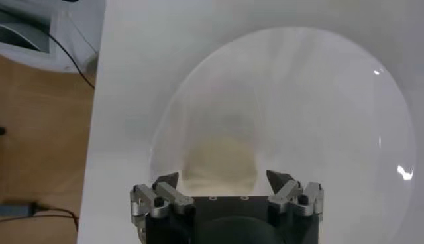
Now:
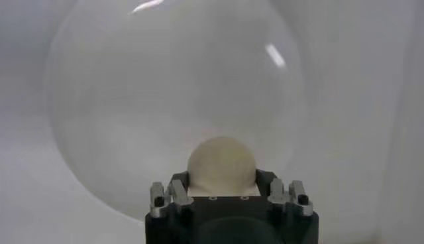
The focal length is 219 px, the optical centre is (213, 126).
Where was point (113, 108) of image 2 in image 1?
[211, 168]
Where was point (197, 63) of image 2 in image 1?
[301, 128]
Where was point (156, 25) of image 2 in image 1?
[267, 87]
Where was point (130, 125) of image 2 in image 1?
[223, 187]
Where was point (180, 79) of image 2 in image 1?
[282, 143]
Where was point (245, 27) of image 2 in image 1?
[357, 95]
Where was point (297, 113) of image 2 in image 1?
[399, 189]
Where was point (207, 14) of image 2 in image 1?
[320, 80]
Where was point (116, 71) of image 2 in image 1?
[220, 131]
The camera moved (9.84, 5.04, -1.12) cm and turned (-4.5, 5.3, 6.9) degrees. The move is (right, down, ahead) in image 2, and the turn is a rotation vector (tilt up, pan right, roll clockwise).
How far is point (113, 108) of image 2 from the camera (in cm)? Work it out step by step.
In image 1: (211, 168)
Lens distortion: small
Corrected for the turn = (211, 168) rotated by (4.5, -5.3, -6.9) degrees = (195, 152)
Disparity in x = 195 - 113 = 82 px
Pixels from centre = 195 - 213 = -18 px
Depth = (focal length * move right - pixels from centre * move ahead) / disparity = (219 * 9.84 - (-18) * (-1.12)) / 82 = (2154.96 - 20.16) / 82 = 2134.8 / 82 = 26.0 cm
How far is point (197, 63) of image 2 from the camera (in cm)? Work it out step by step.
In image 1: (301, 128)
Lens distortion: small
Corrected for the turn = (301, 128) rotated by (4.5, -5.3, -6.9) degrees = (277, 102)
Disparity in x = 277 - 197 = 80 px
Pixels from centre = 277 - 213 = 64 px
Depth = (focal length * move right - pixels from centre * move ahead) / disparity = (219 * 9.84 - 64 * (-1.12)) / 80 = (2154.96 - (-71.68)) / 80 = 2226.64 / 80 = 27.8 cm
